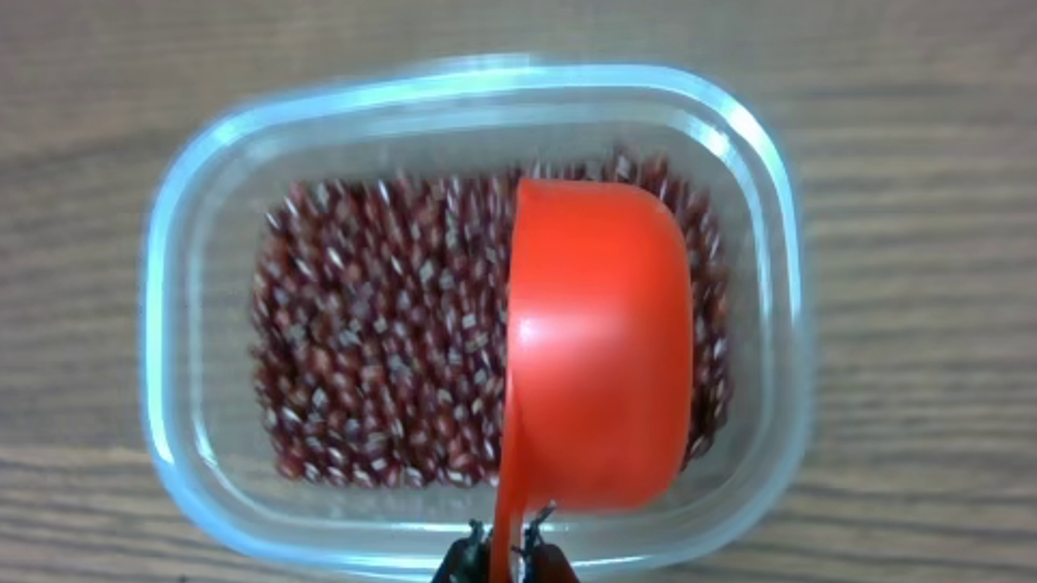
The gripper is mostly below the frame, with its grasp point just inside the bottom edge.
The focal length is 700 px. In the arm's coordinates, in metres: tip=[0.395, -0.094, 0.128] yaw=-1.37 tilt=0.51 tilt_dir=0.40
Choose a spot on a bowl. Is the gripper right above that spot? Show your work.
Bowl: at (493, 110)
Going straight down, the gripper lands at: (570, 458)
Gap right in the image ≈ -0.016 m
Gap up in the image ≈ 0.091 m
Image right, in the arm's axes = (cos(yaw), sin(yaw)) = (cos(-1.37), sin(-1.37)) = (0.199, -0.980)
Image up, in the arm's axes = (-sin(yaw), cos(yaw)) = (0.980, 0.199)
Move = gap right · image right + gap up · image up = -0.016 · (0.199, -0.980) + 0.091 · (0.980, 0.199) = (0.086, 0.034) m
Goal = tip + move = (0.395, -0.094) + (0.086, 0.034) = (0.481, -0.060) m
Length of the move = √(0.086² + 0.034²) = 0.092 m
Lined up (within 0.02 m)? 0.092 ≥ 0.02, so no
